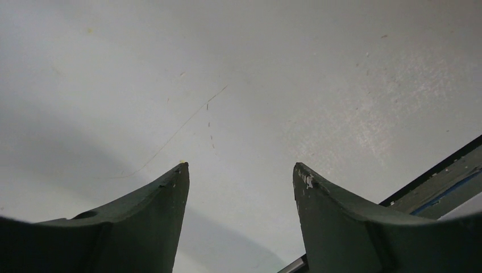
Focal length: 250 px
Checking alignment with the dark rail at (449, 176): does the arm go left or right?
a: right
b: left
=> a
How far does the dark rail at (449, 176) lie from the point of view of this shot?
a: 38.8 centimetres
b: 8.6 centimetres
c: 82.3 centimetres
d: 18.3 centimetres
=> a
